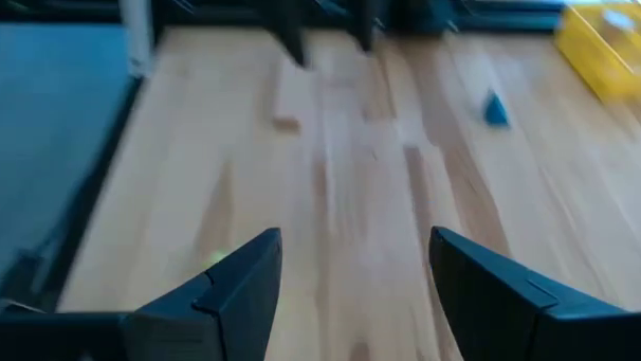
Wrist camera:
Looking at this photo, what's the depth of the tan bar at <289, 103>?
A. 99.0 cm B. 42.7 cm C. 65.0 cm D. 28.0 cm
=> B. 42.7 cm
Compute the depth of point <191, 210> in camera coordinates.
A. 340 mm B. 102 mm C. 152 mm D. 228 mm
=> A. 340 mm
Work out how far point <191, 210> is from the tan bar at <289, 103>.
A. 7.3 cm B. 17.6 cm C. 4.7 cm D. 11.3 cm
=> B. 17.6 cm
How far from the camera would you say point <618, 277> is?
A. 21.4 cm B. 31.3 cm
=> B. 31.3 cm
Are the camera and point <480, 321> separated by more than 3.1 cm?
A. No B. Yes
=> B. Yes
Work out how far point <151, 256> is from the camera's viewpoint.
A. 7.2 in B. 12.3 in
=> B. 12.3 in
